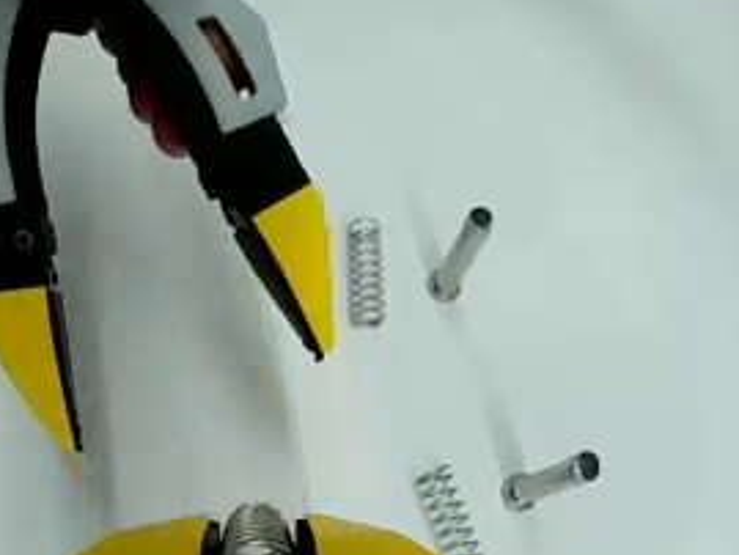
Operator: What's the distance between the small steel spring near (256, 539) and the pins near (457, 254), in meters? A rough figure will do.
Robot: 0.17
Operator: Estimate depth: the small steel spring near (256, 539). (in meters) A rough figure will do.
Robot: 0.11
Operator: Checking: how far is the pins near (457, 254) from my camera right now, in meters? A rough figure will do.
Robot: 0.25
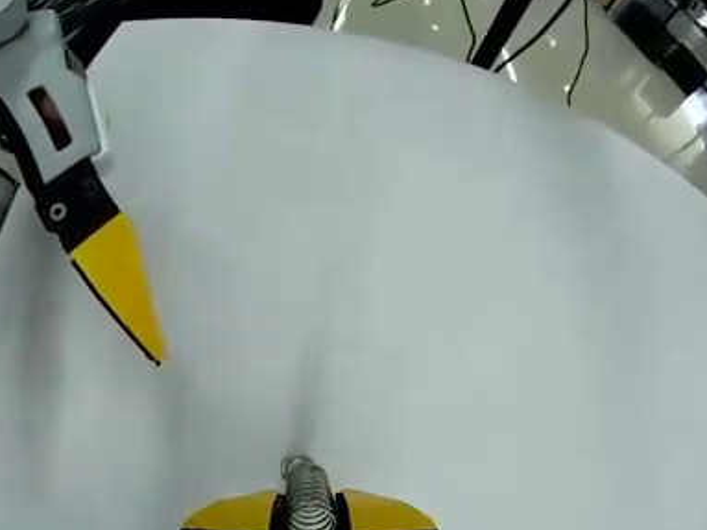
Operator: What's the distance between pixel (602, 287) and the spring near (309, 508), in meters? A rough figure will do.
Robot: 0.28
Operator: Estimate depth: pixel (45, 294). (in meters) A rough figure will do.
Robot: 0.18
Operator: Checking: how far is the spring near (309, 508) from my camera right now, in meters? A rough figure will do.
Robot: 0.10
